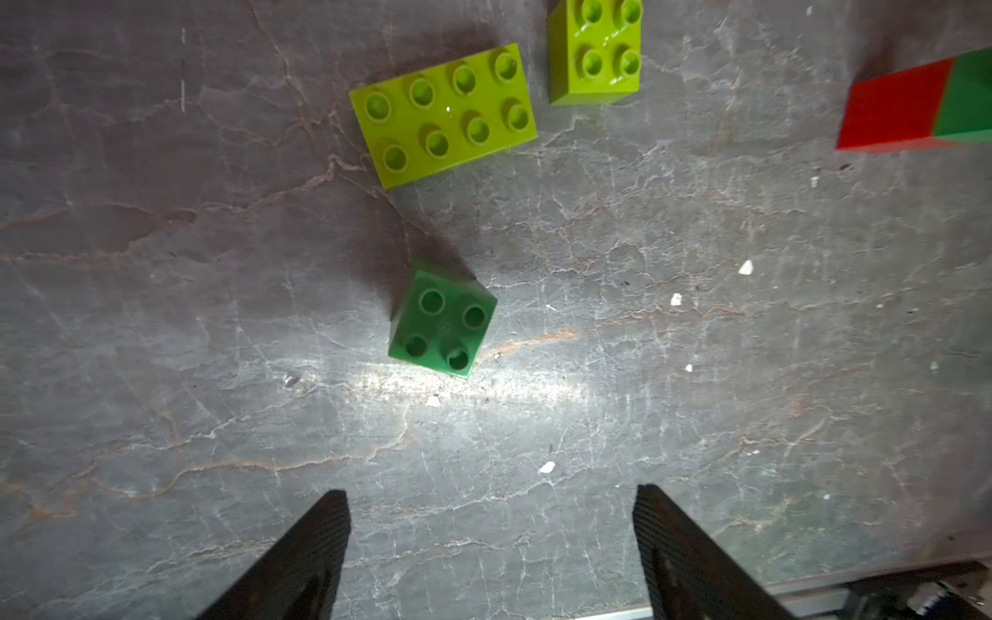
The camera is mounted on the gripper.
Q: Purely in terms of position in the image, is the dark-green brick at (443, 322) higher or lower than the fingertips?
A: Higher.
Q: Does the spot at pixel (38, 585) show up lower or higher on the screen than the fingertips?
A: Lower.
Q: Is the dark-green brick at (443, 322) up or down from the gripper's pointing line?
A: Up.
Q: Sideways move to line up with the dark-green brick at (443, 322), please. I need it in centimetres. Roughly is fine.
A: 2cm left.
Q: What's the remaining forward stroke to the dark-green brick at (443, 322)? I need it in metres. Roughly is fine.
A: 0.05m.
